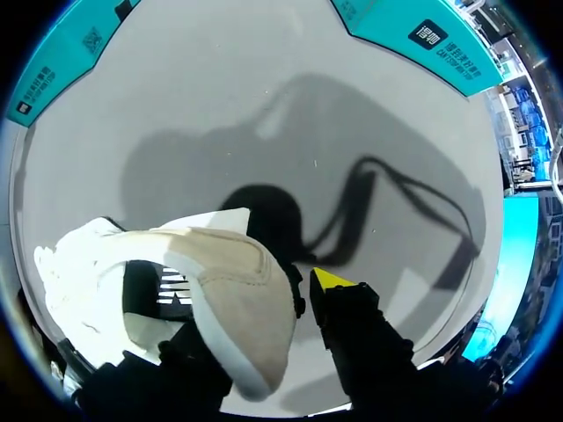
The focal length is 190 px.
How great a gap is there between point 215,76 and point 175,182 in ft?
0.360

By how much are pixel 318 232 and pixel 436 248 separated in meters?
0.186

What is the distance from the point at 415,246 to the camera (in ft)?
0.592

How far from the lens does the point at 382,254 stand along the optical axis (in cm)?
17.1

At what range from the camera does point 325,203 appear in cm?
16.1

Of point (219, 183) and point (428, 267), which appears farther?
point (428, 267)

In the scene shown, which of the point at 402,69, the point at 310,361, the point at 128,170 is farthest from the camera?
the point at 402,69

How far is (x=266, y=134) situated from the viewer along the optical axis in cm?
15.3

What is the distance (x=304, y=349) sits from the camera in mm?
156

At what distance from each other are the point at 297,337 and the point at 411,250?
0.160 metres

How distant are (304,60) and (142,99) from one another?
18.1 centimetres

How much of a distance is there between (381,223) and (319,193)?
0.074m

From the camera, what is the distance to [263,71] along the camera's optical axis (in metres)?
0.153

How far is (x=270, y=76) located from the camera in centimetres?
15.4

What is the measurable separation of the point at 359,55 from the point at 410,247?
0.248 m

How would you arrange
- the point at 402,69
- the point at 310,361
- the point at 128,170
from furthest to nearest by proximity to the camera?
the point at 402,69, the point at 310,361, the point at 128,170

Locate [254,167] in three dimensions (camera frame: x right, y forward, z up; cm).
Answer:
(-2.5, 15.1, 2.9)

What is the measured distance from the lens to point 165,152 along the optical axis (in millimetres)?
138

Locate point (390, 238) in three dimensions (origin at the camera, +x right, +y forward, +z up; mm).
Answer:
(111, 173, -39)

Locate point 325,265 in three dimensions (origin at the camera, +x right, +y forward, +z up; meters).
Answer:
(0.036, 0.161, -0.057)

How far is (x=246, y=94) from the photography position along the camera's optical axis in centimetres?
15.0

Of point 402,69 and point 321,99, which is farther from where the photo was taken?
point 402,69

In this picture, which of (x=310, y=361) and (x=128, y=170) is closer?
(x=128, y=170)
